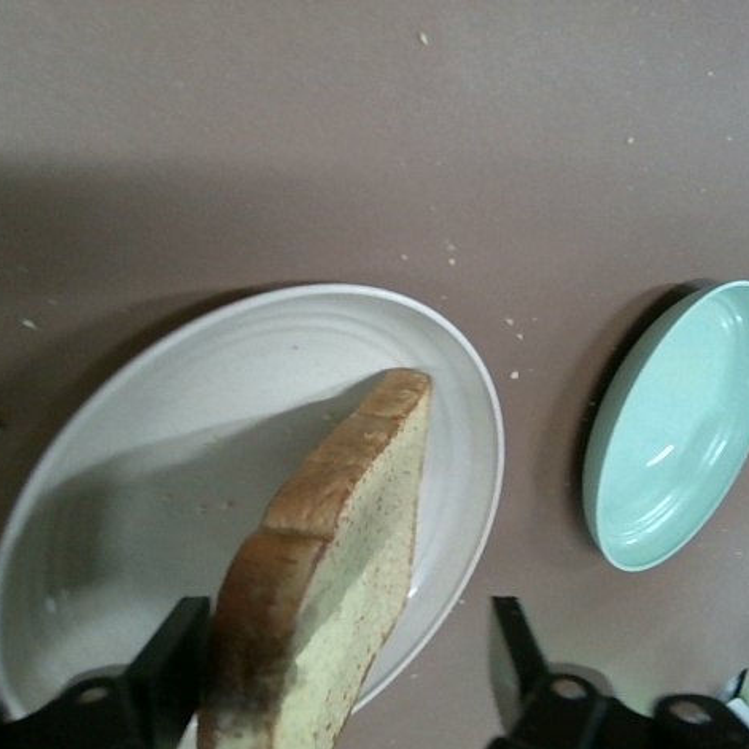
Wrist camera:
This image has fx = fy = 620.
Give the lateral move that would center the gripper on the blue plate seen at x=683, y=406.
8.3 inches to the right

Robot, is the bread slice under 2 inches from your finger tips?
Yes

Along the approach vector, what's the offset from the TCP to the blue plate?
~10.3 inches

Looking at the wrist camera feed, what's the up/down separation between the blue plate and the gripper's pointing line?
1.1 inches up

